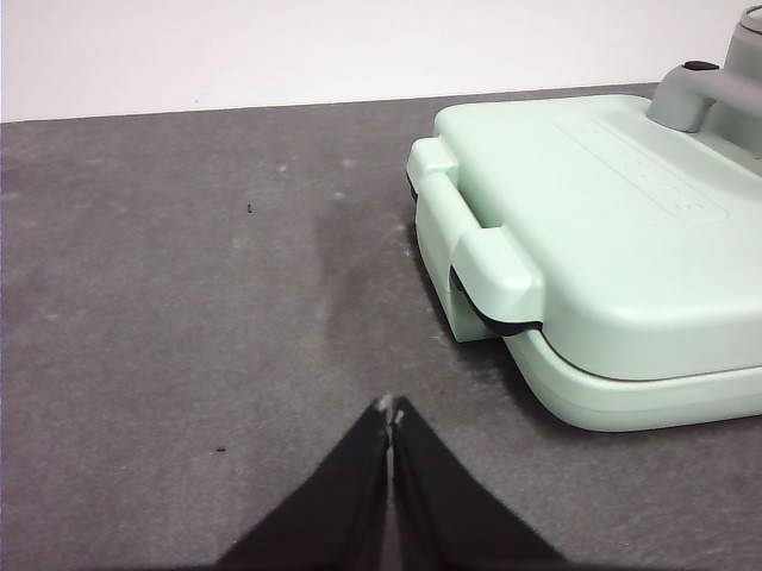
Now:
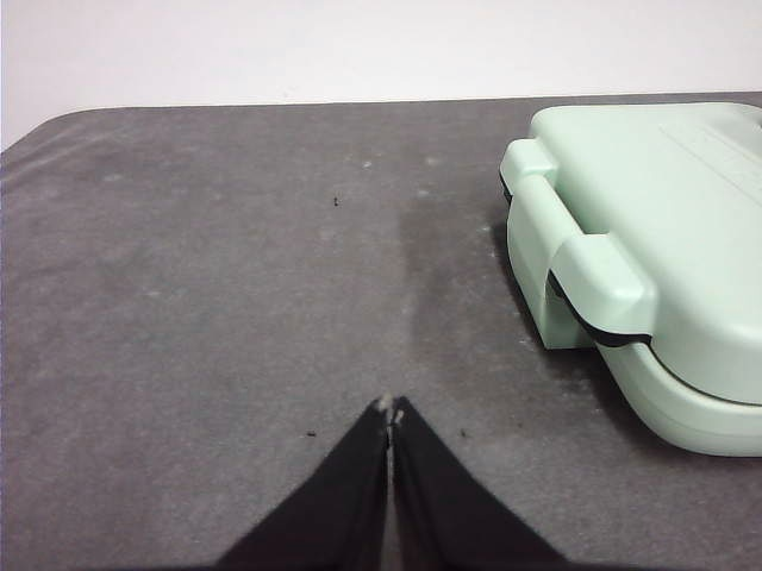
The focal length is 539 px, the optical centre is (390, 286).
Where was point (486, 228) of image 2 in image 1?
[401, 227]
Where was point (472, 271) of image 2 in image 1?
[387, 271]
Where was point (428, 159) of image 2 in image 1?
[343, 161]
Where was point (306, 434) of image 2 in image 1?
[216, 450]
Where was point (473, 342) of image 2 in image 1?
[387, 341]
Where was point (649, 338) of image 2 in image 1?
[540, 324]
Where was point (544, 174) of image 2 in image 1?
[446, 171]
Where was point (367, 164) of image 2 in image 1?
[282, 169]
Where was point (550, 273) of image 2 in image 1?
[451, 268]
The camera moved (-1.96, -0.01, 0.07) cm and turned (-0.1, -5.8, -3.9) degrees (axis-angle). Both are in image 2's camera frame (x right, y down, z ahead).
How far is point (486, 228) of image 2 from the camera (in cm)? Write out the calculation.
Same point in image 1: (401, 227)
Lens distortion: small
Without the rotation = (401, 227) rotated by (0.1, 5.8, 3.9) degrees = (460, 228)
Parallax in x = 460 - 486 = -26 px
Pixels from centre = 460 - 390 = 70 px
Depth = (focal length × move right - pixels from centre × move ahead) / parallax = (539 × (-1.96) - 70 × 0.07) / (-26) = (-1056.44 - 4.9) / (-26) = -1061.34 / (-26) = 40.8 cm
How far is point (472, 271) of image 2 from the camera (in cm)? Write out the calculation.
Same point in image 1: (387, 271)
Lens distortion: small
Without the rotation = (387, 271) rotated by (0.1, 5.8, 3.9) degrees = (443, 272)
Parallax in x = 443 - 472 = -29 px
Pixels from centre = 443 - 390 = 53 px
Depth = (focal length × move right - pixels from centre × move ahead) / parallax = (539 × (-1.96) - 53 × 0.07) / (-29) = (-1056.44 - 3.71) / (-29) = -1060.15 / (-29) = 36.6 cm
